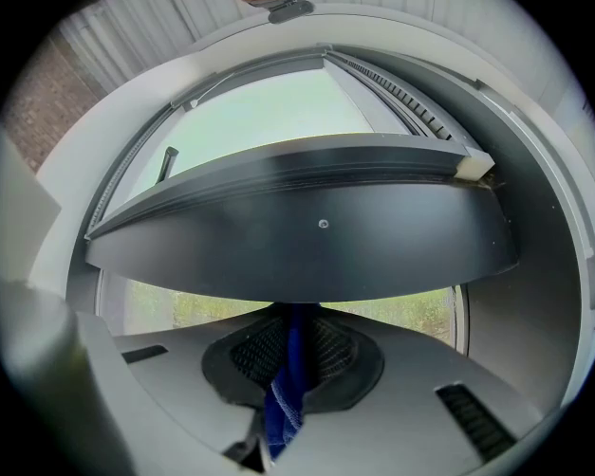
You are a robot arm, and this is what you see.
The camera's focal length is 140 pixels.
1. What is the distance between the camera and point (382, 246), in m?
Looks like 0.08 m.
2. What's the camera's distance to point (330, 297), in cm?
Point (330, 297) sits about 7 cm away.
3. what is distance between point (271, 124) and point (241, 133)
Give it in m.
Just about 0.07 m.
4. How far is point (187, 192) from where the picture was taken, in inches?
It's about 4 in away.
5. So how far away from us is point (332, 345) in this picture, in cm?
7 cm or so.
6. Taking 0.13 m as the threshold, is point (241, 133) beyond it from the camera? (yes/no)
yes
